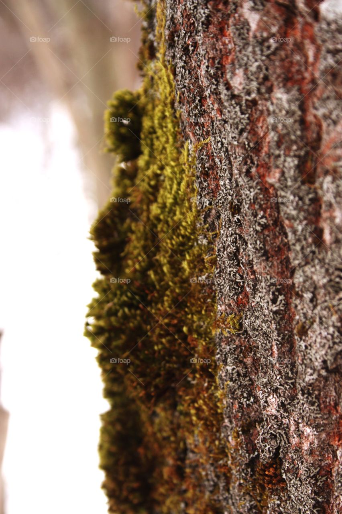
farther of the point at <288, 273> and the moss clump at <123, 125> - the moss clump at <123, 125>
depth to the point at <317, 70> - 3.5 inches
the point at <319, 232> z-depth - 3.6 inches
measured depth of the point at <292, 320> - 3.9 inches
